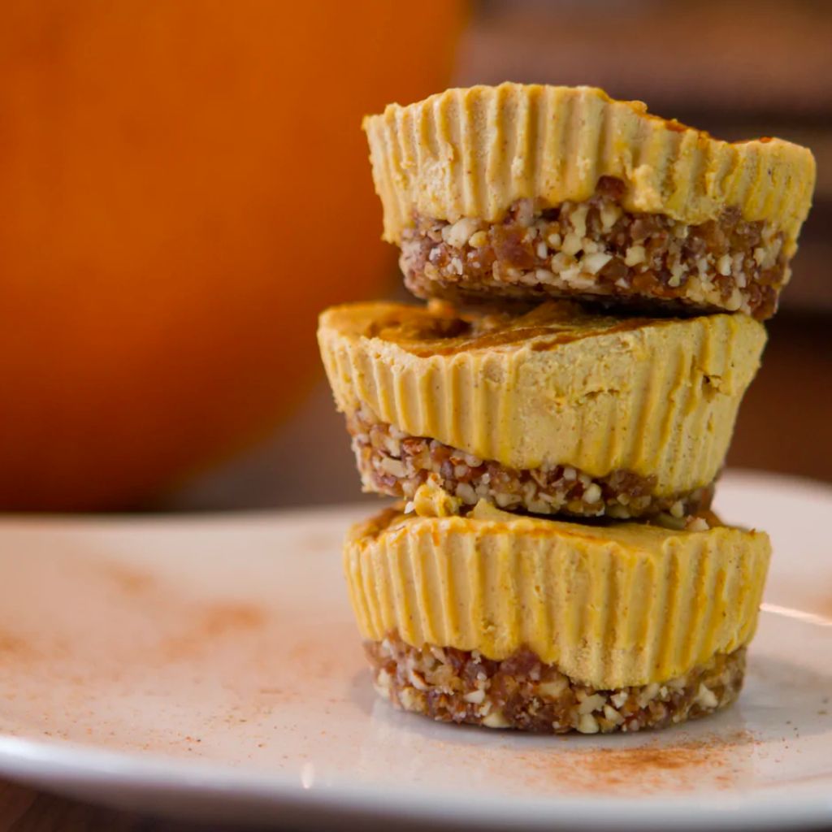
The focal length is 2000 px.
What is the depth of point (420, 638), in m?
0.30
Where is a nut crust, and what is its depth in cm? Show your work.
Position in the image: (541, 691)
Edges: (374, 682), (730, 701)
Size in the image = sqrt((730 - 374)^2 + (701 - 682)^2) = 357 px
Physical size: about 5.2 cm
Distance from the camera = focal length * physical size / size in the image = 2000 * 5.2 / 357 = 29.1 cm
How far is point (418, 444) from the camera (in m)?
0.30
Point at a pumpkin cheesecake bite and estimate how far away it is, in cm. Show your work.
Position in the image: (583, 203)
Edges: (374, 173), (799, 227)
Size in the image = sqrt((799 - 374)^2 + (227 - 173)^2) = 428 px
Physical size: about 6.1 cm
Distance from the camera = focal length * physical size / size in the image = 2000 * 6.1 / 428 = 28.5 cm
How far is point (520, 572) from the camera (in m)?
0.29
